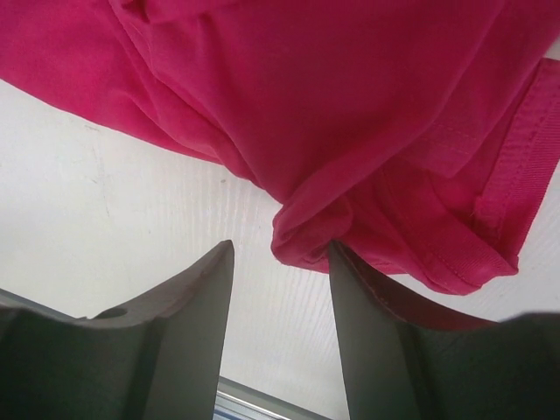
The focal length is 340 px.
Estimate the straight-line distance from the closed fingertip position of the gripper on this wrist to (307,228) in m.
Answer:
0.018

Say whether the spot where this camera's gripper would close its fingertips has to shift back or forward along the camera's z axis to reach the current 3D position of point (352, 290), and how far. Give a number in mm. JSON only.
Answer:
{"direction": "back", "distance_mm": 47}

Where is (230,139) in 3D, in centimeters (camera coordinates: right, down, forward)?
(-2.1, -3.2, 14.4)

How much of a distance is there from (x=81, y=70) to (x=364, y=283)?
6.47 inches

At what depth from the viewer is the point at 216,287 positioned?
112 millimetres

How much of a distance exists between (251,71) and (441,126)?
0.075 metres

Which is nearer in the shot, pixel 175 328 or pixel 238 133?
pixel 175 328

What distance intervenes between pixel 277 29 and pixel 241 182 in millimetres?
90

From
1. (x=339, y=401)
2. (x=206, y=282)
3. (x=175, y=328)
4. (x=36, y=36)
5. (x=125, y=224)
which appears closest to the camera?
(x=175, y=328)

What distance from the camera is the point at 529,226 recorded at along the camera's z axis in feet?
0.472

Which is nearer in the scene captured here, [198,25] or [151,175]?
[198,25]

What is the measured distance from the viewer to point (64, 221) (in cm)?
26.7

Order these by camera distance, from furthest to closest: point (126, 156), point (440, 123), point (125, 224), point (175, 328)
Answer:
point (125, 224) → point (126, 156) → point (440, 123) → point (175, 328)

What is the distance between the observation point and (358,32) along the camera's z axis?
11.2 centimetres

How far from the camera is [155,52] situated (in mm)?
126

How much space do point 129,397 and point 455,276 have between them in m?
0.140

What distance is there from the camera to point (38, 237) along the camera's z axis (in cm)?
29.4

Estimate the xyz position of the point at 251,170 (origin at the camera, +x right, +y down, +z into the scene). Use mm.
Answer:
(-13, -19, 147)

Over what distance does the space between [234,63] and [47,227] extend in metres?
0.246

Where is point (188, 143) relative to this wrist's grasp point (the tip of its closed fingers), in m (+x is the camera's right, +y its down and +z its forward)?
(-0.040, -0.050, 0.005)

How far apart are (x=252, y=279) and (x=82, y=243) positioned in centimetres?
14.9

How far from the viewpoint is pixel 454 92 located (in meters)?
0.121

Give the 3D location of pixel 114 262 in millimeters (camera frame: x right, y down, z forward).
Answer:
(-138, 39, 280)

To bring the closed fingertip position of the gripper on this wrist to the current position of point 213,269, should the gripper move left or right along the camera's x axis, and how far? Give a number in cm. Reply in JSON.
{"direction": "left", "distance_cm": 2.0}

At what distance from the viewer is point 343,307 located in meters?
0.118

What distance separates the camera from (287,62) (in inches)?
4.72

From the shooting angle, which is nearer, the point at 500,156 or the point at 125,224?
the point at 500,156
